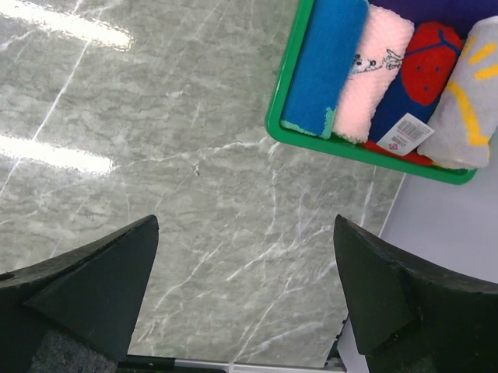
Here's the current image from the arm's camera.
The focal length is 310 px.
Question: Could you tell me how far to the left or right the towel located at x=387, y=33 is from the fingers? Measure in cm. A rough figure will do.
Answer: 13 centimeters right

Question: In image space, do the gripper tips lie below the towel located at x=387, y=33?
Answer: Yes

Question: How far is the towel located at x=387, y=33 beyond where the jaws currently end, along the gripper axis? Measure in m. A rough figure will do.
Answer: Roughly 0.21 meters

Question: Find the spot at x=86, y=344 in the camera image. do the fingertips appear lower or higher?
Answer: Higher

